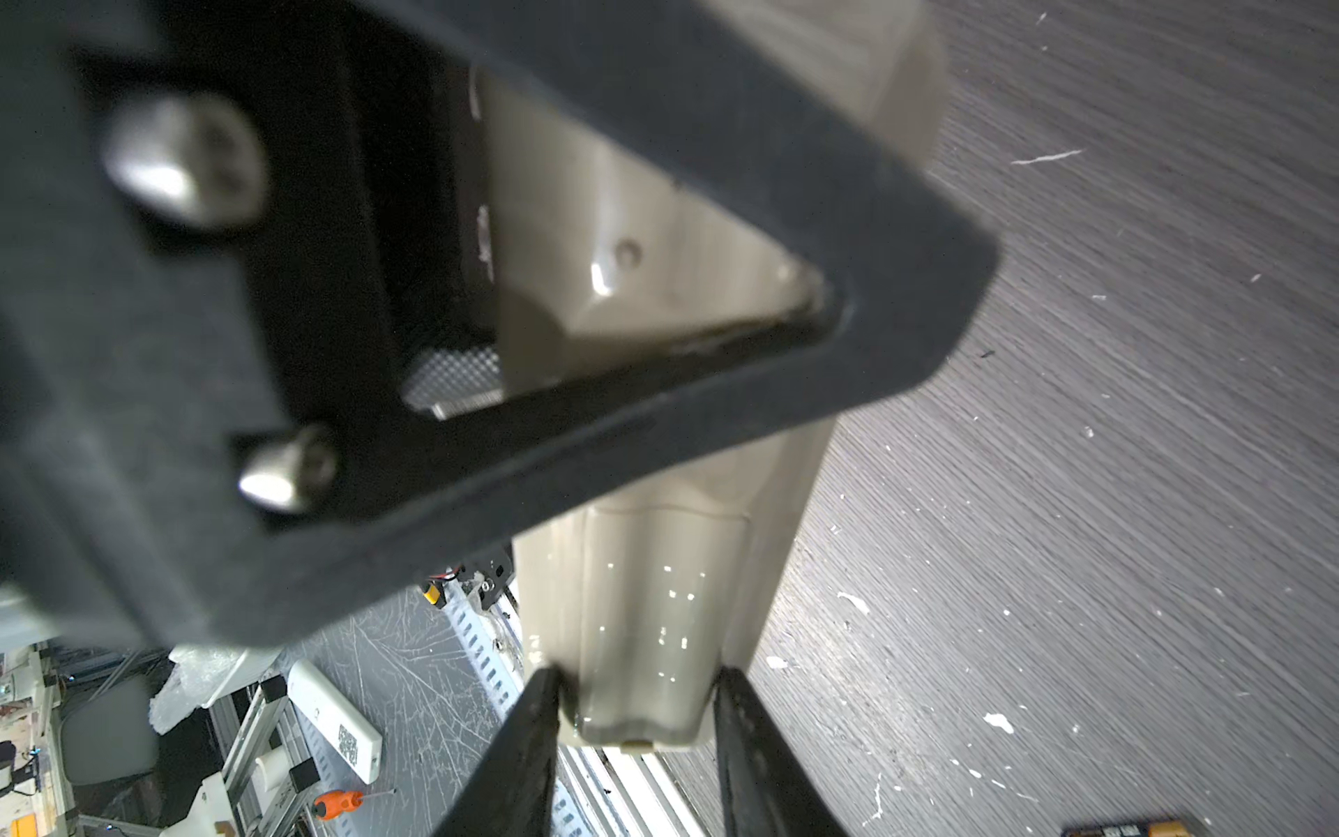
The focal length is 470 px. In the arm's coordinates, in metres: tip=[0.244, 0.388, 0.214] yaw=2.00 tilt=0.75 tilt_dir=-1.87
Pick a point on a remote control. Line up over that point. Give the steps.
Remote control: pixel (653, 593)
Where the gripper would land: (634, 692)
Gap right in the picture ~ 0.014 m
Gap up in the picture ~ 0.026 m
Picture right, in the arm's axes = (cos(yaw), sin(yaw)) = (cos(2.00), sin(2.00)) = (-0.416, 0.909)
Picture up, in the arm's axes = (-sin(yaw), cos(yaw)) = (-0.909, -0.416)
Move = gap right * picture right + gap up * picture up = 0.014 * (-0.416, 0.909) + 0.026 * (-0.909, -0.416) = (-0.029, 0.002) m
New position = tip + move = (0.244, 0.388) + (-0.029, 0.002) = (0.215, 0.390) m
Length of the move = sqrt((-0.029)**2 + 0.002**2) = 0.029 m
Lined up to begin with (within 0.02 m)? 0.029 >= 0.02, so no
